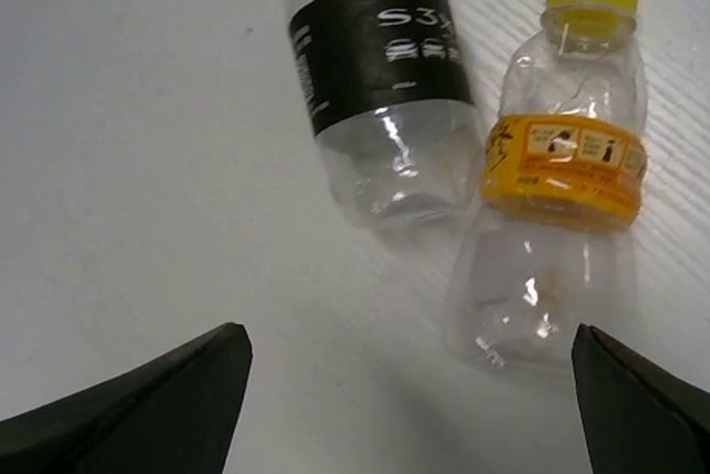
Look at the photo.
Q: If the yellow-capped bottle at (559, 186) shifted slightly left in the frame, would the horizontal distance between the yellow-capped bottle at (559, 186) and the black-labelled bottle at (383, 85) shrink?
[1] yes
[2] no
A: 1
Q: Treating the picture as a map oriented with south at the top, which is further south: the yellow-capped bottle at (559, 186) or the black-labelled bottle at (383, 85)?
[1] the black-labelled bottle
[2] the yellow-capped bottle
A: 1
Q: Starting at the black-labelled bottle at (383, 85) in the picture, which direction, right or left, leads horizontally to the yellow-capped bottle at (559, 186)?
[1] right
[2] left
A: 1
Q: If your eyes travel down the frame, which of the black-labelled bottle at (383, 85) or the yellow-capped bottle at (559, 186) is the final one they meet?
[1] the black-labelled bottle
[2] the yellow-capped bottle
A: 2
